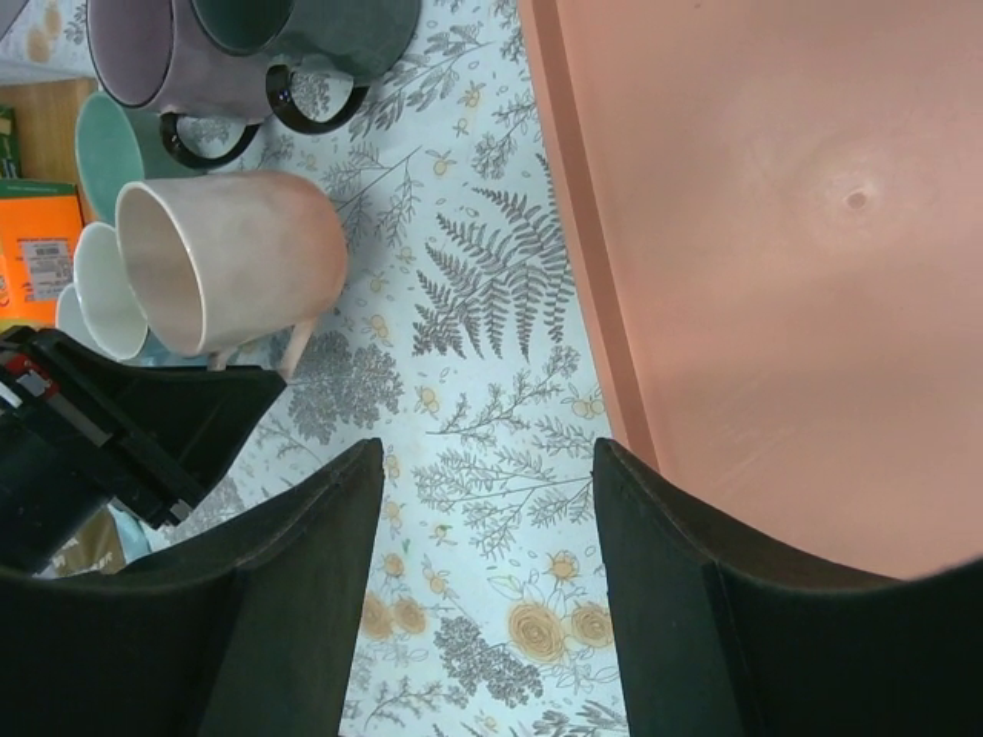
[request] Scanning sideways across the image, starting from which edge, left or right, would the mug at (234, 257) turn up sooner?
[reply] Left
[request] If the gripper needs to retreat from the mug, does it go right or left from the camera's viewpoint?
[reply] Right
